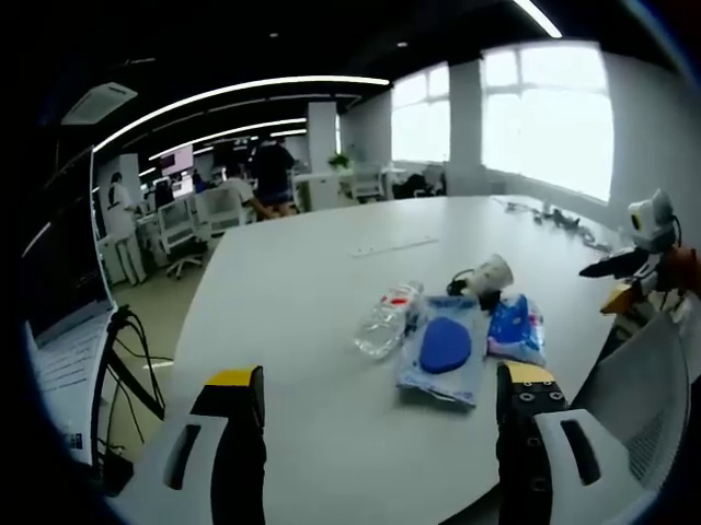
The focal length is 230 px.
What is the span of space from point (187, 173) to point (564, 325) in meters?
3.83

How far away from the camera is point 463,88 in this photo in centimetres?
227.9

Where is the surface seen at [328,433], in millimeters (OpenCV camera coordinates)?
(-52, 188, 213)

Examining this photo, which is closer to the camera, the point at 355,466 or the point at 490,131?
the point at 355,466

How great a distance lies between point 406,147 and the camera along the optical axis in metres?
3.86

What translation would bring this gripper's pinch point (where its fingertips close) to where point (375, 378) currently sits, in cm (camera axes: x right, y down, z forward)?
(0.5, 9.7, 16.2)

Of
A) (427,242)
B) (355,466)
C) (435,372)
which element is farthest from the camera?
(427,242)

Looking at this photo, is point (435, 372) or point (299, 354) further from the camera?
point (299, 354)

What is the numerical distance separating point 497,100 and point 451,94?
0.80m

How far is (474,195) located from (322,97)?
4.82 meters

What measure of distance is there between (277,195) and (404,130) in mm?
2723

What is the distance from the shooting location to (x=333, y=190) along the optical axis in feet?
10.40

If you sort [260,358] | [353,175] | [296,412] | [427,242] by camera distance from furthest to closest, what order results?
[353,175] → [427,242] → [260,358] → [296,412]

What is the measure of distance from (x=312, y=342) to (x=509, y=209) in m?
1.28

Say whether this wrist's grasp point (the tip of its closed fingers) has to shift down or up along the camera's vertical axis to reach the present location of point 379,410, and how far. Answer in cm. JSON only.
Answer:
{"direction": "down", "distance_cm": 12.0}

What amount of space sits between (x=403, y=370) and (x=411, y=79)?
4591mm

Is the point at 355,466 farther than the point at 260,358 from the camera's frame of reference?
No

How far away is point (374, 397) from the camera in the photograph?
260mm

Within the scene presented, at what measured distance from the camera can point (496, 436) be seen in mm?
188

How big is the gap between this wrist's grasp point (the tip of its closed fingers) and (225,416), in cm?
8.4

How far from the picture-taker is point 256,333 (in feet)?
1.19

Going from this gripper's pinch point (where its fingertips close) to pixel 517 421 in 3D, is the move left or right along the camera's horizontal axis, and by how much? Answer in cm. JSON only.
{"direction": "right", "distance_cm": 5.3}

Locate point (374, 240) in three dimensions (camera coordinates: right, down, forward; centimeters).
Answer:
(0.2, -9.2, 73.3)

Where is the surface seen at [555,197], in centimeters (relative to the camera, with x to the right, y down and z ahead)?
(189.5, -74.4, 177.8)

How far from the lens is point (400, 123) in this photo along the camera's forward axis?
3.80 metres

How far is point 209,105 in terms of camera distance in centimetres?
294.9

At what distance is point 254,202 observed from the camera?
2324 millimetres
